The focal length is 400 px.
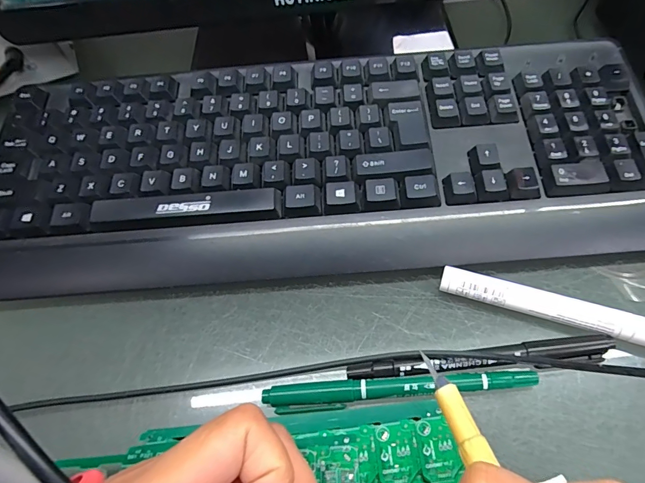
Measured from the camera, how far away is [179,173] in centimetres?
25.8

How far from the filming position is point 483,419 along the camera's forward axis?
0.196m

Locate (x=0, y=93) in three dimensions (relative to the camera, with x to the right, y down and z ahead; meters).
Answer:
(-0.265, -0.123, 0.355)

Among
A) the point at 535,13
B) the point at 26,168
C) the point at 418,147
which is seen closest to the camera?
the point at 418,147

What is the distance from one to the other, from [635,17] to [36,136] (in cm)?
45.3

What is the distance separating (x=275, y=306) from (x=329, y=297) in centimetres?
3.2

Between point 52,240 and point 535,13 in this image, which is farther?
point 535,13

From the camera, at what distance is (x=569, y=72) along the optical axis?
257 mm

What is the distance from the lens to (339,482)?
7.00 inches

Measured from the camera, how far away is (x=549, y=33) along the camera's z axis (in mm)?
389

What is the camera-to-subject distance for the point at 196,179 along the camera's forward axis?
25.8cm

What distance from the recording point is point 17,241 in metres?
0.261

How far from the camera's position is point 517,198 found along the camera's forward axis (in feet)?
0.755

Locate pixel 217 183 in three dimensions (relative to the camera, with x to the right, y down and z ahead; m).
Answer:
(-0.064, -0.036, 0.253)

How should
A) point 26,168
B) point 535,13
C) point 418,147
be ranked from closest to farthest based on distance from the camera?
point 418,147 < point 26,168 < point 535,13

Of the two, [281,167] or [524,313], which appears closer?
[524,313]

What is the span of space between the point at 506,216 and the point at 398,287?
0.077m

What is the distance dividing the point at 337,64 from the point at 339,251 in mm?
139

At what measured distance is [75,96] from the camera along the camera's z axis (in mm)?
299

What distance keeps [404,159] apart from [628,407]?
179 mm

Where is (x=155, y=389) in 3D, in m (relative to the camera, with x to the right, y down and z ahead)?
(-0.089, 0.080, 0.223)

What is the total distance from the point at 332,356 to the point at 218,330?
70 mm

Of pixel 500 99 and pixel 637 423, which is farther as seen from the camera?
pixel 500 99
